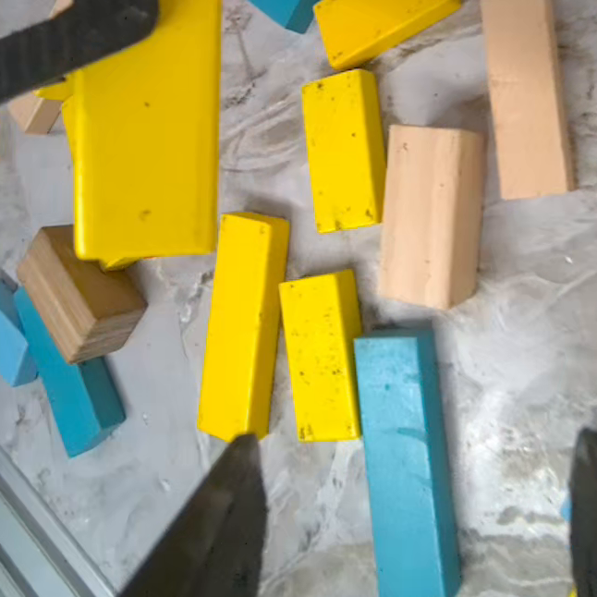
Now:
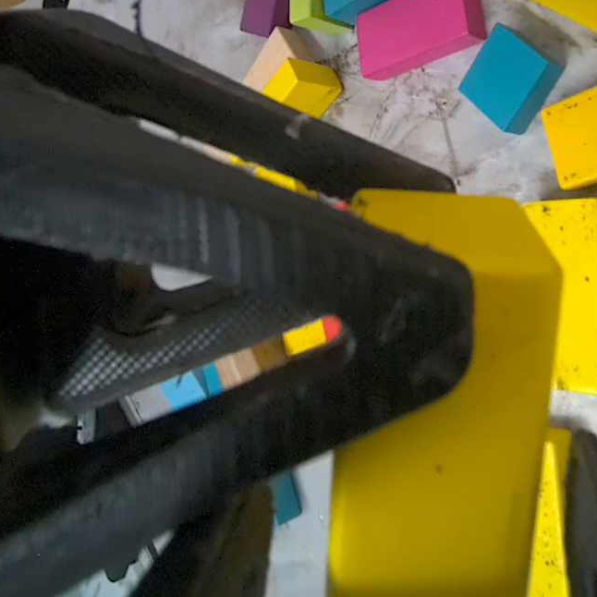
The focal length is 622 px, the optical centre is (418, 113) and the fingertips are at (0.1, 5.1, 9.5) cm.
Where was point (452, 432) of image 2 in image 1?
[153, 76]
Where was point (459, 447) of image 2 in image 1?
[159, 88]
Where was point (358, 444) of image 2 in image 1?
[87, 78]
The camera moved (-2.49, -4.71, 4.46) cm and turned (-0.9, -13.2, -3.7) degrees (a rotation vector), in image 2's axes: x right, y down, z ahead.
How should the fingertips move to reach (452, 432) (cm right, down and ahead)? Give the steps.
Same point in image 1: (153, 76)
Lens distortion: small
Without the rotation = (153, 76) rotated by (0.9, 13.2, 3.7) degrees = (312, 57)
Disparity in y = 57 - 432 = -375 px
Pixels from centre = 57 - 113 = -56 px
Depth = (focal length * move down - pixels from centre * move ahead) / disparity = (622 * (-4.71) - (-56) * 4.46) / (-375) = (-2929.62 - (-249.76)) / (-375) = -2679.86 / (-375) = 7.1 cm
Right of the camera ~ 0.4 cm
Down from the camera ~ 3.4 cm
Offset = (right, down, depth) - fingertips = (0.4, 3.4, 7.1) - (0.1, 5.1, 9.5) = (0.3, -1.7, -2.4) cm
Is that point where the fingertips would close? no
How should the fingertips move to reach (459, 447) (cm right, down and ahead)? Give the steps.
Same point in image 1: (159, 88)
Lens distortion: small
Without the rotation = (159, 88) rotated by (0.9, 13.2, 3.7) degrees = (317, 69)
Disparity in y = 69 - 447 = -378 px
Pixels from centre = 69 - 113 = -44 px
Depth = (focal length * move down - pixels from centre * move ahead) / disparity = (622 * (-4.71) - (-44) * 4.46) / (-378) = (-2929.62 - (-196.24)) / (-378) = -2733.38 / (-378) = 7.2 cm
Right of the camera ~ 0.5 cm
Down from the camera ~ 3.6 cm
Offset = (right, down, depth) - fingertips = (0.5, 3.6, 7.2) - (0.1, 5.1, 9.5) = (0.4, -1.5, -2.3) cm
Is that point where the fingertips would close? no
